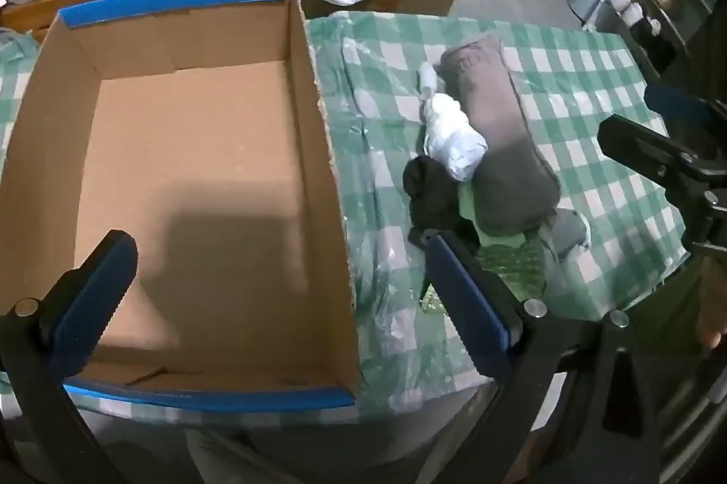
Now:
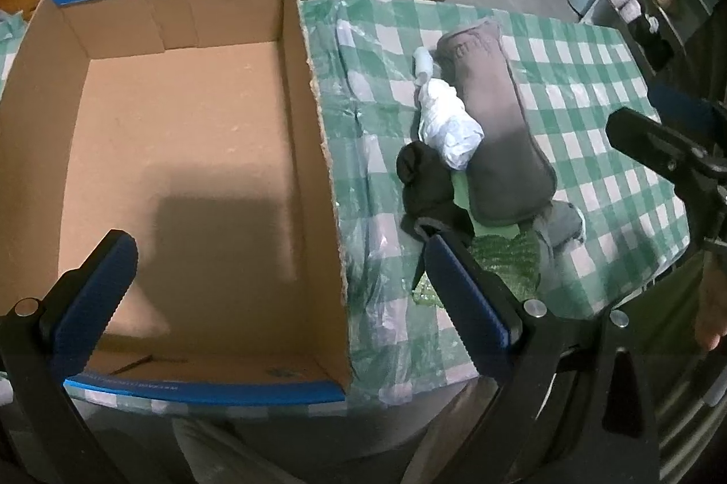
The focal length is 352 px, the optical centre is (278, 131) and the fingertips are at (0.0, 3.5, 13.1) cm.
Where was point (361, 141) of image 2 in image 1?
[368, 157]
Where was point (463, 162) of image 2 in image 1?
[467, 174]
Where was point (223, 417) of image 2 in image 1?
[238, 428]
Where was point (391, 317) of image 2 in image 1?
[400, 326]
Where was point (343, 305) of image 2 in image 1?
[352, 315]
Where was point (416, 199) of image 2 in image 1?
[421, 211]
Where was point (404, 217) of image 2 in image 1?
[411, 230]
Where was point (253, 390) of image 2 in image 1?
[266, 397]
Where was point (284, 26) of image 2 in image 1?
[291, 46]
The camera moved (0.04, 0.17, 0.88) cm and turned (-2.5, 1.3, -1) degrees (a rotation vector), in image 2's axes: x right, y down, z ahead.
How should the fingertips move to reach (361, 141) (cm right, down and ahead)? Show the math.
Same point in image 1: (368, 157)
Lens distortion: small
Without the rotation = (368, 157) rotated by (2.5, -1.3, 1) degrees = (359, 143)
Parallax in x = 359 - 361 = -2 px, too small to triangulate
Estimated depth ≈ 29.4 cm
Right of the camera ≈ 7.1 cm
Down from the camera ≈ 0.9 cm
Offset = (right, down, depth) - fingertips = (7.1, 0.9, 29.4) - (0.0, 3.5, 13.1) = (7.1, -2.6, 16.3) cm
Would closing now pinch that exact spot? no
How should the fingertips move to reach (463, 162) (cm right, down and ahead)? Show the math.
Same point in image 1: (467, 174)
Lens distortion: too large to triangulate
Estimated depth ≈ 26.7 cm
Right of the camera ≈ 15.5 cm
Down from the camera ≈ 2.6 cm
Offset = (right, down, depth) - fingertips = (15.5, 2.6, 26.7) - (0.0, 3.5, 13.1) = (15.5, -0.9, 13.6) cm
Would closing now pinch that exact spot? no
